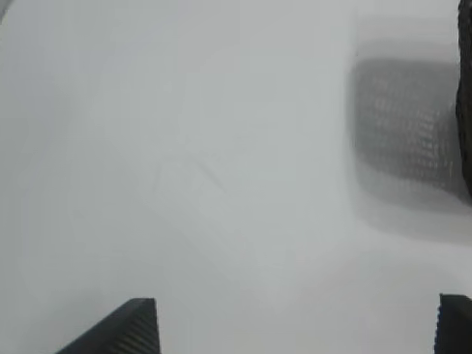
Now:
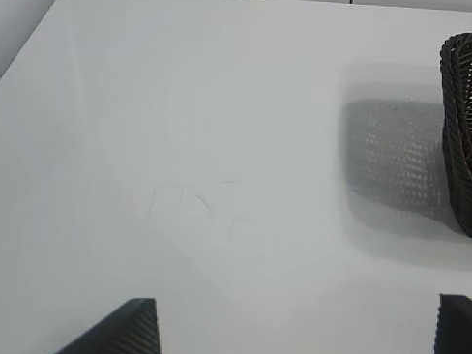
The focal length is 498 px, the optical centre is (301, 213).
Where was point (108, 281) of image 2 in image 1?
[107, 254]
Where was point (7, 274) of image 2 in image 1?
[3, 245]
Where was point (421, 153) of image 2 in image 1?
[433, 118]
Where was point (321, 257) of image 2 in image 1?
[327, 230]
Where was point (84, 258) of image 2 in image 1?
[82, 229]
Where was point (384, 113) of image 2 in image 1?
[395, 74]
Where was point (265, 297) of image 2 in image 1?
[269, 271]
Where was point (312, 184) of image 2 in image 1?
[318, 151]
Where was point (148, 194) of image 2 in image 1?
[147, 162]
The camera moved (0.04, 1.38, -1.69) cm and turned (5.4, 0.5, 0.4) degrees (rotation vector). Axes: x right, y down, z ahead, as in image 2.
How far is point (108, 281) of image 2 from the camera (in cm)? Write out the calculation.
Same point in image 1: (107, 254)
Lens distortion: small
Without the rotation = (107, 254) rotated by (-5.4, -0.5, -0.4) degrees = (100, 303)
Parallax in y = 303 - 281 = 22 px
Pixels from centre = 303 - 213 = 90 px
Depth = (focal length * move down - pixels from centre * move ahead) / parallax = (498 * 1.38 - 90 * (-1.69)) / 22 = (687.24 - (-152.1)) / 22 = 839.34 / 22 = 38.2 cm
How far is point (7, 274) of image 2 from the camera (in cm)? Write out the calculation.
Same point in image 1: (3, 245)
Lens distortion: small
Without the rotation = (3, 245) rotated by (-5.4, -0.5, -0.4) degrees = (-6, 295)
Parallax in y = 295 - 274 = 21 px
Pixels from centre = 295 - 213 = 82 px
Depth = (focal length * move down - pixels from centre * move ahead) / parallax = (498 * 1.38 - 82 * (-1.69)) / 21 = (687.24 - (-138.58)) / 21 = 825.82 / 21 = 39.3 cm
